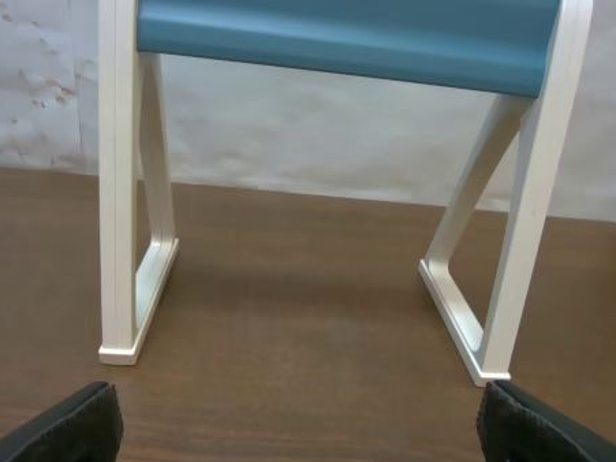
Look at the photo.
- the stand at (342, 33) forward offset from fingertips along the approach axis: 23.4 cm
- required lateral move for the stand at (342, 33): Right
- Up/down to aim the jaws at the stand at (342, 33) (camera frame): Up
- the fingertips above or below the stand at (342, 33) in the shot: Below
